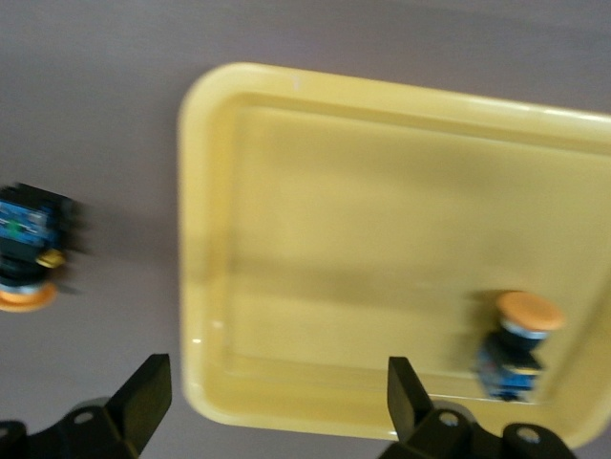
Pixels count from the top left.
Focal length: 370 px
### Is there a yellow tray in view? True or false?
true

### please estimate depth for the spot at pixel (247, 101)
0.210 m

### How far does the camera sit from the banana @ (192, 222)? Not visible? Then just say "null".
null

